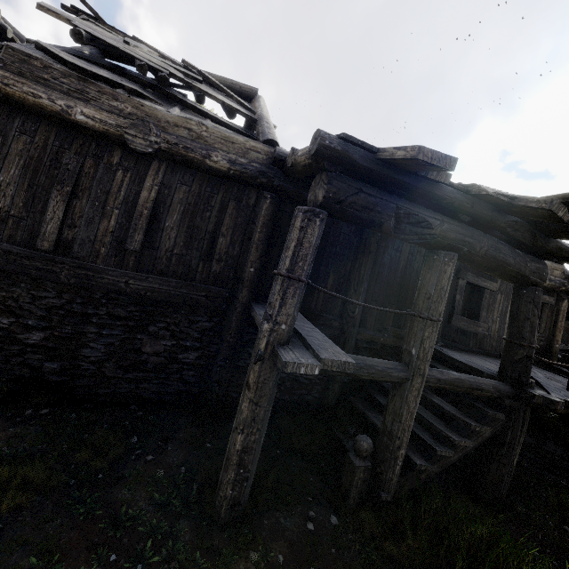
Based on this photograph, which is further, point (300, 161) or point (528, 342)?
point (528, 342)

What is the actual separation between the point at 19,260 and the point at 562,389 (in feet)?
32.2

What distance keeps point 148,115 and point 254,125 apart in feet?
9.91

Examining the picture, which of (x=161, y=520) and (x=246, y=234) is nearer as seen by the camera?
(x=161, y=520)

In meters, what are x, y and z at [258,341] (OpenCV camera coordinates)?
(-0.33, 0.73, 3.60)

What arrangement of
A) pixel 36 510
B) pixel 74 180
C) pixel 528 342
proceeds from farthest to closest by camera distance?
pixel 528 342 → pixel 74 180 → pixel 36 510

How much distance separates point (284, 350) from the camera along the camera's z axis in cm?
340

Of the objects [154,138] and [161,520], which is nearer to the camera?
[161,520]

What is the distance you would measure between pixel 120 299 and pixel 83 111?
302 centimetres

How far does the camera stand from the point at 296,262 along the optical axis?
11.5 feet

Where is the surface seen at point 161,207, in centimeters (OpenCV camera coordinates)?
(-218, -136, 505)

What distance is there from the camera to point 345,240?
616 centimetres

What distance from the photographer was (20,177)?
441 cm

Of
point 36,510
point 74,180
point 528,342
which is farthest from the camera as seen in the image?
point 528,342

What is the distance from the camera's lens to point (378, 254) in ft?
21.2

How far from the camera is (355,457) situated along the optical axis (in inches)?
167

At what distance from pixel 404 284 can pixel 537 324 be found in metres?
2.49

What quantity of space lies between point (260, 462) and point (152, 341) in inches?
108

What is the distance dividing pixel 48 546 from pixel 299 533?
9.01 ft

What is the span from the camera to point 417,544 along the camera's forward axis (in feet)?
11.9

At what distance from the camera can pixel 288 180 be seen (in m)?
5.57

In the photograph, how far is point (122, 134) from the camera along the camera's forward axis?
4.67 metres

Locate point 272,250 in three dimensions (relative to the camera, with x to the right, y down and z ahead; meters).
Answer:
(-0.24, -0.69, 5.73)
